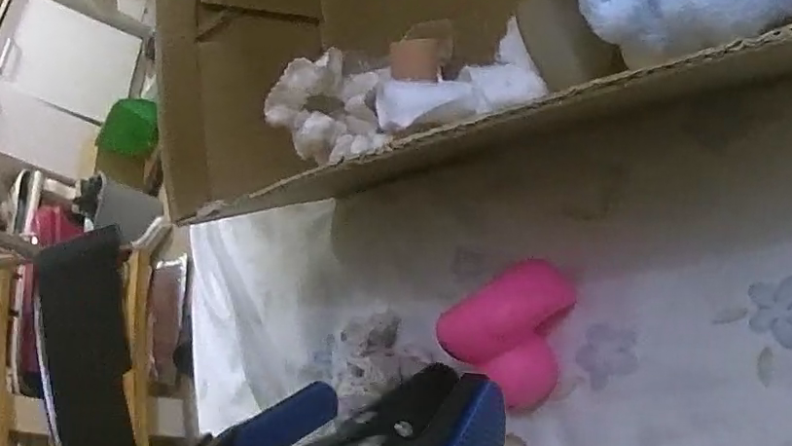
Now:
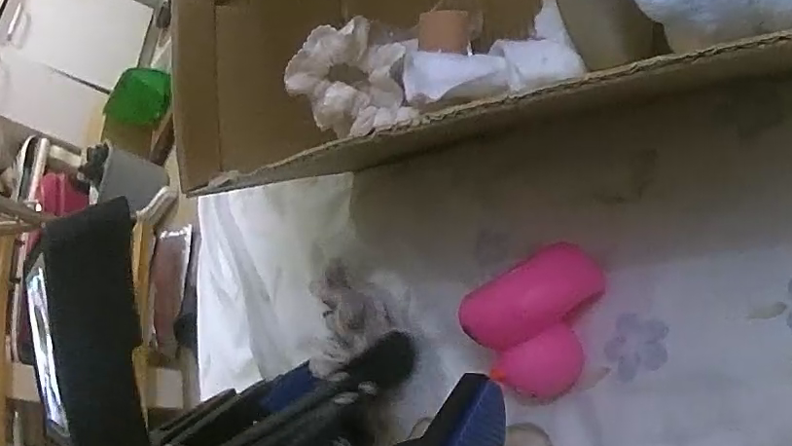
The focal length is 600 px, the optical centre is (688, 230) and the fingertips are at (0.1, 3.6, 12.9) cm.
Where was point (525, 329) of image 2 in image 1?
[500, 343]
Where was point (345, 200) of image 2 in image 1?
[326, 225]
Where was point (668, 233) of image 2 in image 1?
[635, 244]
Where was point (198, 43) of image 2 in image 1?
[182, 79]
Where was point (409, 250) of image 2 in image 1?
[390, 272]
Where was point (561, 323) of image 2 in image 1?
[535, 336]
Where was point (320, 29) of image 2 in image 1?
[296, 62]
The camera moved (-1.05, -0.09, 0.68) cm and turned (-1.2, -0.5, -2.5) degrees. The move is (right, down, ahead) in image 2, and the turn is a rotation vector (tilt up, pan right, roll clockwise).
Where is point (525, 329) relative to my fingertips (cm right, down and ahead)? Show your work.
Same point in image 1: (500, 343)
Lens distortion: too large to triangulate
Depth: about 17.3 cm
Right of the camera: about -4.9 cm
Down from the camera: about 3.0 cm
From the fingertips = (right, down, depth) - fingertips = (-4.9, 3.0, 17.3) - (0.1, 3.6, 12.9) = (-5.0, -0.6, 4.4) cm
Between the fingers? no
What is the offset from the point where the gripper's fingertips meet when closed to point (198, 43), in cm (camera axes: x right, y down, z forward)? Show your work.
Same point in image 1: (182, 79)
Lens distortion: too large to triangulate
Depth: about 17.3 cm
Right of the camera: about -19.8 cm
Down from the camera: about -7.6 cm
From the fingertips = (right, down, depth) - fingertips = (-19.8, -7.6, 17.3) - (0.1, 3.6, 12.9) = (-19.9, -11.2, 4.4) cm
Between the fingers? no
